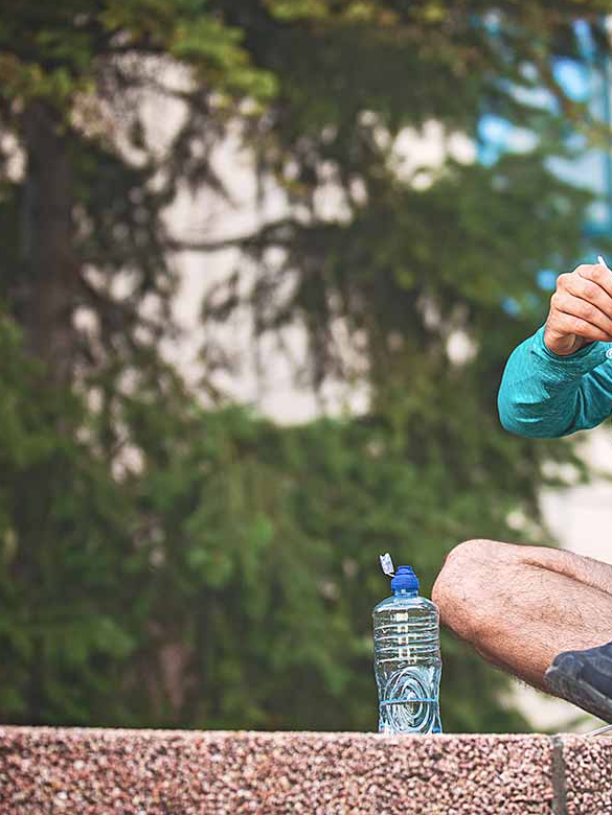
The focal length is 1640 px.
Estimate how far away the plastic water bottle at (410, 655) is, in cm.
322.7
